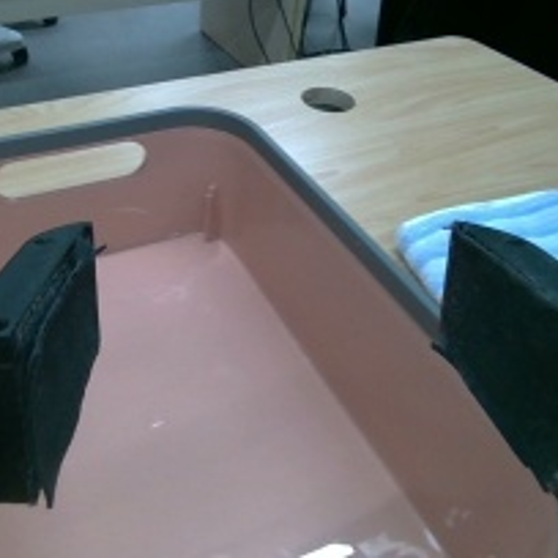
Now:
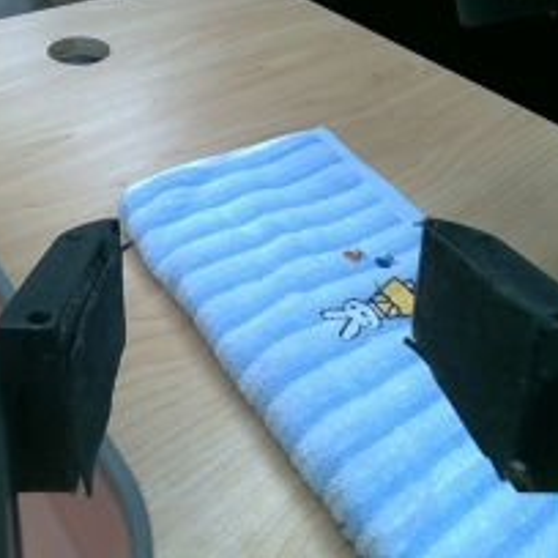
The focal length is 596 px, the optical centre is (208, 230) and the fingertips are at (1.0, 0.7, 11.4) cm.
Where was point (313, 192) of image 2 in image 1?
out of view
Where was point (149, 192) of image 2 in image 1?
[427, 227]
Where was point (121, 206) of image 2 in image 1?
[401, 236]
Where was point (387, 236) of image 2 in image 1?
out of view
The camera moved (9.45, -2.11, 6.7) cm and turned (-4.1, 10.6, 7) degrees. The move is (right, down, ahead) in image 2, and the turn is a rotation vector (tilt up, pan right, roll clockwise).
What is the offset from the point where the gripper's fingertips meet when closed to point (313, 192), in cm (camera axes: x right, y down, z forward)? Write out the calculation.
In image 1: out of view, so can't triangulate
Depth: about 34.3 cm
Right of the camera = (x - centre x) * depth / focal length = (313 - 208) * 34.3 / 596 = 6.0 cm
Down from the camera = (y - centre y) * depth / focal length = (192 - 230) * 34.3 / 596 = -2.2 cm
Offset = (right, down, depth) - fingertips = (6.0, -2.2, 34.3) - (1.0, 0.7, 11.4) = (5.0, -2.9, 22.9) cm
Between the fingers? no
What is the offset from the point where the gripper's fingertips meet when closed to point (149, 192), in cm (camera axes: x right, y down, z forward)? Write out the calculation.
In image 1: (427, 227)
Lens distortion: small
With the camera's turn undone = (427, 227) rotated by (4.1, -10.6, -7) degrees = (305, 166)
Shift in x = 305 - 149 = 156 px
Pixels from centre = 305 - 208 = 97 px
Depth = (focal length * move right - pixels from centre * move ahead) / shift = (596 * 9.45 - 97 * 6.7) / 156 = (5632.2 - 649.9) / 156 = 4982.3 / 156 = 31.9 cm
Right of the camera = (x - centre x) * depth / focal length = (149 - 208) * 31.9 / 596 = -3.2 cm
Down from the camera = (y - centre y) * depth / focal length = (192 - 230) * 31.9 / 596 = -2.0 cm
Offset = (right, down, depth) - fingertips = (-3.2, -2.0, 31.9) - (1.0, 0.7, 11.4) = (-4.2, -2.7, 20.5) cm
Between the fingers? no
